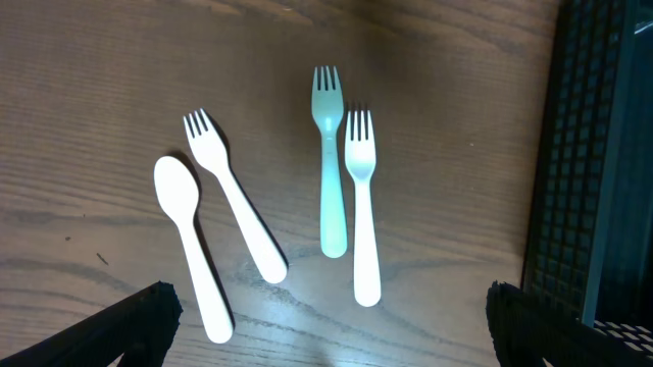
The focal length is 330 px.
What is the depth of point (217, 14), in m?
0.279
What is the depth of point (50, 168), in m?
0.278
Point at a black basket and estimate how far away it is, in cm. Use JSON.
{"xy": [588, 269], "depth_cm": 20.6}
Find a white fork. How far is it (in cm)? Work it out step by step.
Pixel: (207, 146)
Endpoints: (188, 114), (282, 278)
Size in the image = √((282 − 188)² + (278 − 114)²) = 189 px
Actual size ≈ 15.8 cm
Depth = focal length × actual size / size in the image = 330 × 15.8 / 189 = 27.6 cm
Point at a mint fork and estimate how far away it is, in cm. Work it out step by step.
Pixel: (328, 105)
Endpoints: (326, 66), (331, 257)
Size in the image = √((331 − 326)² + (257 − 66)²) = 191 px
Actual size ≈ 16.0 cm
Depth = focal length × actual size / size in the image = 330 × 16.0 / 191 = 27.6 cm
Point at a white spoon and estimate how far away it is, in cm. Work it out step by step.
Pixel: (178, 193)
Endpoints: (167, 156), (220, 342)
Size in the image = √((220 − 167)² + (342 − 156)²) = 193 px
Actual size ≈ 16.1 cm
Depth = focal length × actual size / size in the image = 330 × 16.1 / 193 = 27.5 cm
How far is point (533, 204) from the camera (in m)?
0.280
